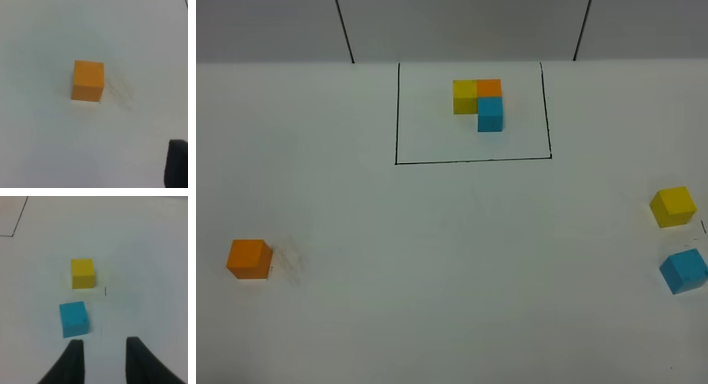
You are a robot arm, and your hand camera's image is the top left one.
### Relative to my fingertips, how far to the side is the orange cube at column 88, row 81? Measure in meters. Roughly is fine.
right 0.03 m

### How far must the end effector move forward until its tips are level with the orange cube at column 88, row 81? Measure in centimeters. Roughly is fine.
18 cm

